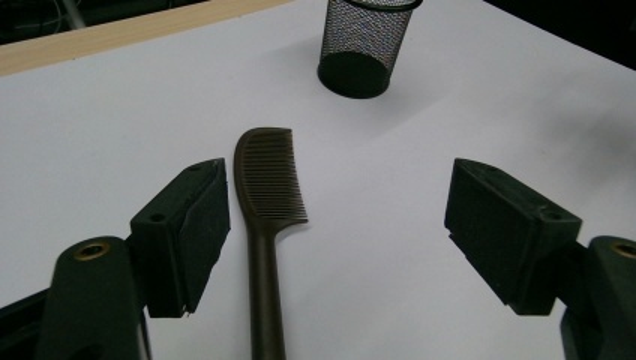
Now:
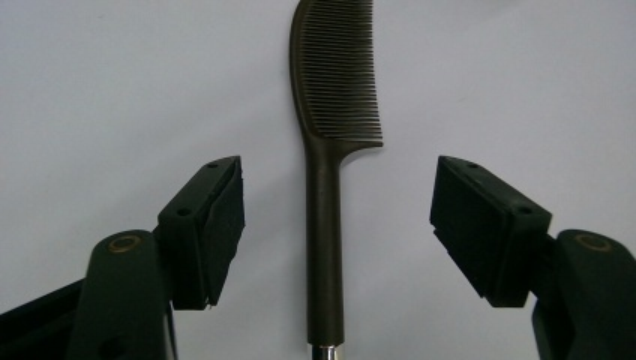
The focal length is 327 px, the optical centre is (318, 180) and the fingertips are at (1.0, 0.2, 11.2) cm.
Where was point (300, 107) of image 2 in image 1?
[242, 198]
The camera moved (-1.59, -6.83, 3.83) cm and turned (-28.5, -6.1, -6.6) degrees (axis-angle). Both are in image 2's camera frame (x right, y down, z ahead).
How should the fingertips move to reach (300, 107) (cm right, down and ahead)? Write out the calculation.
In image 1: (242, 198)
Lens distortion: small
Without the rotation = (242, 198) rotated by (28.5, 6.1, 6.6) degrees = (281, 19)
Parallax in y = 19 - 107 = -88 px
Pixels from centre = 19 - 180 = -161 px
Depth = (focal length * move down - pixels from centre * move ahead) / parallax = (327 * (-6.83) - (-161) * 3.83) / (-88) = (-2233.41 - (-616.63)) / (-88) = -1616.78 / (-88) = 18.4 cm
Right of the camera = (x - centre x) * depth / focal length = (300 - 318) * 18.4 / 327 = -1.0 cm
Down from the camera = (y - centre y) * depth / focal length = (107 - 180) * 18.4 / 327 = -4.1 cm
From the fingertips = (right, down, depth) - fingertips = (-1.0, -4.1, 18.4) - (1.0, 0.2, 11.2) = (-2.0, -4.3, 7.2) cm
Between the fingers? no
